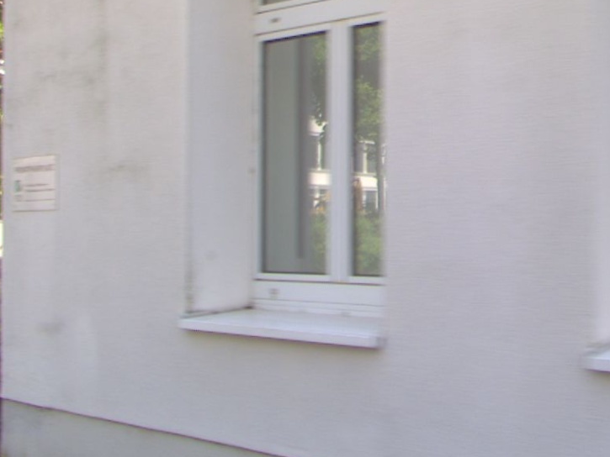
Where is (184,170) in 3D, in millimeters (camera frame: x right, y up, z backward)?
(-543, 264, -4028)

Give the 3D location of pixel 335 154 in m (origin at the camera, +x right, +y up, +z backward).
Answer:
(0.18, 0.39, -4.59)

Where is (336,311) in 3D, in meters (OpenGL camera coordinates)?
(0.16, -0.37, -3.91)

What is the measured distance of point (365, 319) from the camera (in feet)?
12.4

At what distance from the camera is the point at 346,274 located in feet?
12.7

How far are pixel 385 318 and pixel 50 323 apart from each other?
1991 mm

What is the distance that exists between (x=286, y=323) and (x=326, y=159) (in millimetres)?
1032

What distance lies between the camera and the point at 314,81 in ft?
18.1

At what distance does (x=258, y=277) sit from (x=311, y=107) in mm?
1004

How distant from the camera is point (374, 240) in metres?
4.35

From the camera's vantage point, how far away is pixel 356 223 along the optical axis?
3.82m

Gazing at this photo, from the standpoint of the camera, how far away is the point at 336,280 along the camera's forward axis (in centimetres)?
458

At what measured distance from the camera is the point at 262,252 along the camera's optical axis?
166 inches

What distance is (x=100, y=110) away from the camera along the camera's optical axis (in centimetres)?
448

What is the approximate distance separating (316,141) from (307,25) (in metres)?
0.79

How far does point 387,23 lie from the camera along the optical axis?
140 inches

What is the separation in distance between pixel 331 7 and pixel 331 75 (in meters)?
0.31
